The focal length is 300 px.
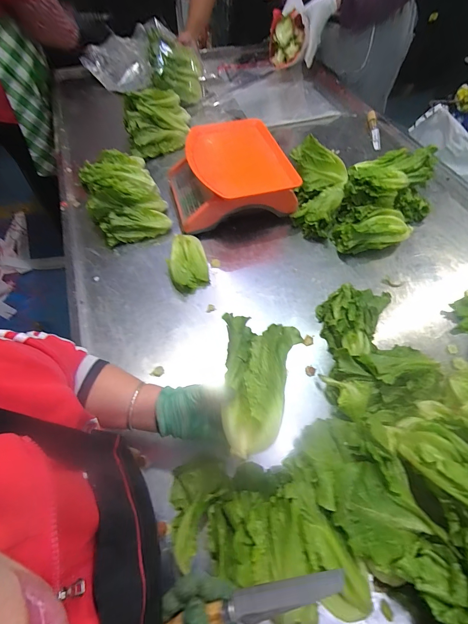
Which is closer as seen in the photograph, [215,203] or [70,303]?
[70,303]

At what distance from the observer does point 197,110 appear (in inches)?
44.46

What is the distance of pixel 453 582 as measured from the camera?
0.336 meters

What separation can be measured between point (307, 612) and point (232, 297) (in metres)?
0.503

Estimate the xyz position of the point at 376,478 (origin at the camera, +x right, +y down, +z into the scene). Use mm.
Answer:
(196, 228, 408)

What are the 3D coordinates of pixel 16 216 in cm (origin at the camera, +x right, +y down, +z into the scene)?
(-136.7, -59.9, 187.3)

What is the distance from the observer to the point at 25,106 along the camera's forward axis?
1047mm

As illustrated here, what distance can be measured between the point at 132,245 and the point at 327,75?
1.146 m

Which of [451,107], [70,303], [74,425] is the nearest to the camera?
[74,425]

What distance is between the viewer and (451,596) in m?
0.329

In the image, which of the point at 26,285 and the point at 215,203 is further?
the point at 26,285

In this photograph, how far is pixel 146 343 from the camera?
0.596 metres

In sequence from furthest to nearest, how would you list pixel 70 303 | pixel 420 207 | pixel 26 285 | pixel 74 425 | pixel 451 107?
pixel 26 285 > pixel 451 107 > pixel 420 207 > pixel 70 303 > pixel 74 425

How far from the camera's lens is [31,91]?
1.058 meters

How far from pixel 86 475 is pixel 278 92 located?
1359 millimetres

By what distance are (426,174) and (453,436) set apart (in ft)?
2.183

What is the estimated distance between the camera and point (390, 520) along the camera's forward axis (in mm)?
384

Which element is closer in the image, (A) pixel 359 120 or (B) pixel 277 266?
(B) pixel 277 266

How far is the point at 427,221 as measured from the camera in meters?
0.816

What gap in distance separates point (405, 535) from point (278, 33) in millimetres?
1411

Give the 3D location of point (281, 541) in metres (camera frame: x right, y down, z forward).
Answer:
(0.061, 0.291, 0.378)

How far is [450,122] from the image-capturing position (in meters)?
1.267

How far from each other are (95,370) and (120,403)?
0.060 meters
